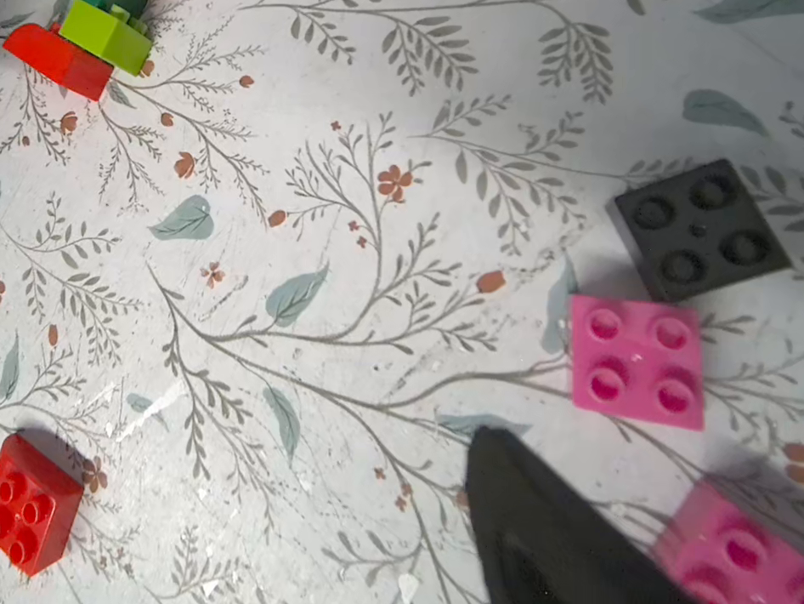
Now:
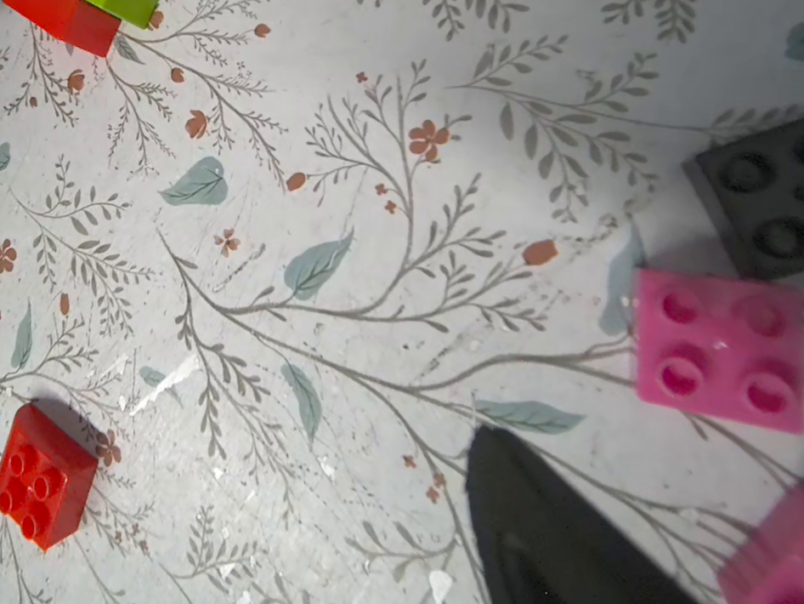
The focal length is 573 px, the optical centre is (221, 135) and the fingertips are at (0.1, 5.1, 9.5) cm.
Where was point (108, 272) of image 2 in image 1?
[97, 304]
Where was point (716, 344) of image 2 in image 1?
[634, 357]
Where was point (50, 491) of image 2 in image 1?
[39, 516]
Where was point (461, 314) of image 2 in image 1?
[424, 337]
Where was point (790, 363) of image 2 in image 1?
[692, 371]
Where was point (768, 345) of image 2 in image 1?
[674, 356]
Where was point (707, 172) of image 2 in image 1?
[623, 212]
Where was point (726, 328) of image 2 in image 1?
[641, 343]
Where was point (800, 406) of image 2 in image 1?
[700, 407]
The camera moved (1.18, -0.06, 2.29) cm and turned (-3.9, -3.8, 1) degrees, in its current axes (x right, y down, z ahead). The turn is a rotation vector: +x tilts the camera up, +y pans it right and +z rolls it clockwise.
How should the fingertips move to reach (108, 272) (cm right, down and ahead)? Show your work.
In image 1: (97, 304)
Lens distortion: small
With the camera's turn undone = (97, 304) rotated by (3.9, 3.8, -1) degrees = (141, 262)
Shift in x = 141 − 108 = 33 px
Pixels from centre = 141 − 221 = -80 px
Depth = (focal length × move right − pixels from centre × move ahead) / shift = (573 × 1.18 − (-80) × 2.29) / 33 = (676.14 − (-183.2)) / 33 = 859.34 / 33 = 26.0 cm
Right of the camera ≈ -5.1 cm
Down from the camera ≈ 5.8 cm
From the fingertips = (right, down, depth) − fingertips = (-5.1, 5.8, 26.0) − (0.1, 5.1, 9.5) = (-5.2, 0.7, 16.5) cm
Between the fingers? no
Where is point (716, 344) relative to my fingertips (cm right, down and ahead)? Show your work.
In image 1: (634, 357)
Lens distortion: small
With the camera's turn undone = (634, 357) rotated by (3.9, 3.8, -1) degrees = (687, 316)
Shift in x = 687 − 716 = -29 px
Pixels from centre = 687 − 221 = 466 px
Depth = (focal length × move right − pixels from centre × move ahead) / shift = (573 × 1.18 − 466 × 2.29) / (-29) = (676.14 − 1067.14) / (-29) = -391 / (-29) = 13.5 cm
Right of the camera ≈ 11.7 cm
Down from the camera ≈ 4.6 cm
From the fingertips = (right, down, depth) − fingertips = (11.7, 4.6, 13.5) − (0.1, 5.1, 9.5) = (11.6, -0.5, 4.0) cm
Between the fingers? no
